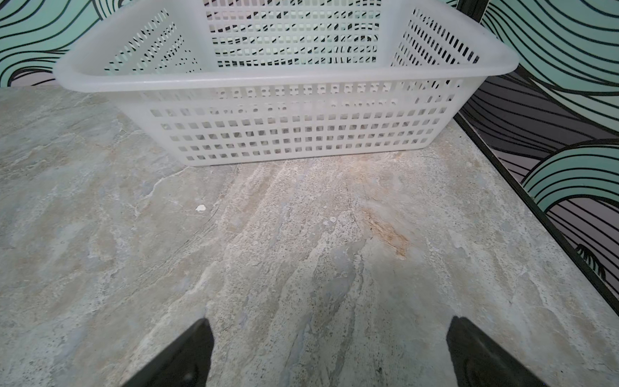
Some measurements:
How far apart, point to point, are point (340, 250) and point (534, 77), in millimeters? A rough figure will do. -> Around 321 mm
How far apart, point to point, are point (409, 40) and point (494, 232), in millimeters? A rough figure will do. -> Around 271 mm
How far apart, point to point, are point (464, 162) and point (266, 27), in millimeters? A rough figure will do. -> Around 323 mm
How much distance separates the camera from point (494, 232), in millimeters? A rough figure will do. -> Around 204 mm
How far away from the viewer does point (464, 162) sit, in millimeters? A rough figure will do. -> Around 261 mm
